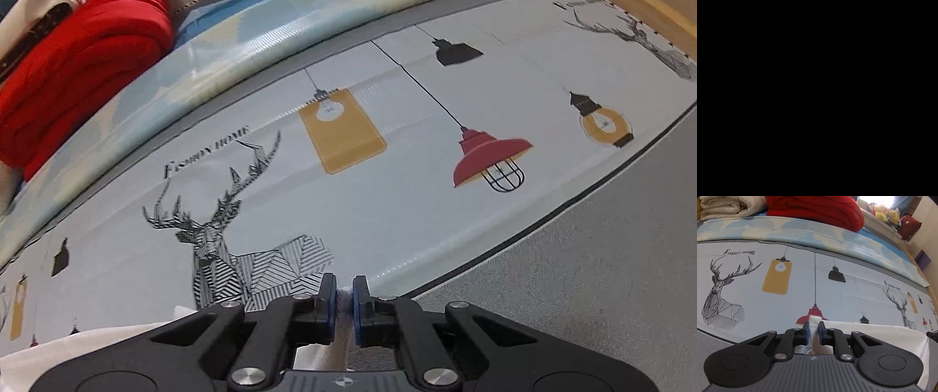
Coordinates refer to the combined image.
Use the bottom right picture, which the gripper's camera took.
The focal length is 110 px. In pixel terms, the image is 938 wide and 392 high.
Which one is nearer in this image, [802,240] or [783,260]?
[783,260]

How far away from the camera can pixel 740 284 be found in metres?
0.225

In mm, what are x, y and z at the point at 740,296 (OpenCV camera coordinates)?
(-164, -1, 211)

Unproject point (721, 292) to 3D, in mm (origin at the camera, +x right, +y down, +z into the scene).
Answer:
(-220, -9, 198)

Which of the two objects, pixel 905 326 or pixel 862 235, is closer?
pixel 905 326

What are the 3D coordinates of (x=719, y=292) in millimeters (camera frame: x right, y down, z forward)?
(-228, -11, 196)

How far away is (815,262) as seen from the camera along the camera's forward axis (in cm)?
33.7

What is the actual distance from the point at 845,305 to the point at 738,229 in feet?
1.706

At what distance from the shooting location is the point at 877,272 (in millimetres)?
422

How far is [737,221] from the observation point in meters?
0.377

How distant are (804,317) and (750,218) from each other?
1.929ft

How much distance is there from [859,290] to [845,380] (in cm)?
31.8

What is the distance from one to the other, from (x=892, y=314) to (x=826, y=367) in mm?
371

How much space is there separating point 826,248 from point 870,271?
201mm

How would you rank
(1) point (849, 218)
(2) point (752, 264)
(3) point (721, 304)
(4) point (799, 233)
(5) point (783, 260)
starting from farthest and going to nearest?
1. (1) point (849, 218)
2. (4) point (799, 233)
3. (5) point (783, 260)
4. (2) point (752, 264)
5. (3) point (721, 304)

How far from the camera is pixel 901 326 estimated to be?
0.298 metres

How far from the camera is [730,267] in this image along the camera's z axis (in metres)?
0.239

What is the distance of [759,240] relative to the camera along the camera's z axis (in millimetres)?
325

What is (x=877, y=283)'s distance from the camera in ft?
1.233

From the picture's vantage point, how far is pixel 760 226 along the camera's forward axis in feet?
1.257

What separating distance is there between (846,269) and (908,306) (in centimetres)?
34.3

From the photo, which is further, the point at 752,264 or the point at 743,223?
the point at 743,223

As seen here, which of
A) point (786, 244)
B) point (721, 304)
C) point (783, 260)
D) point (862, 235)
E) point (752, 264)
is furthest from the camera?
point (862, 235)
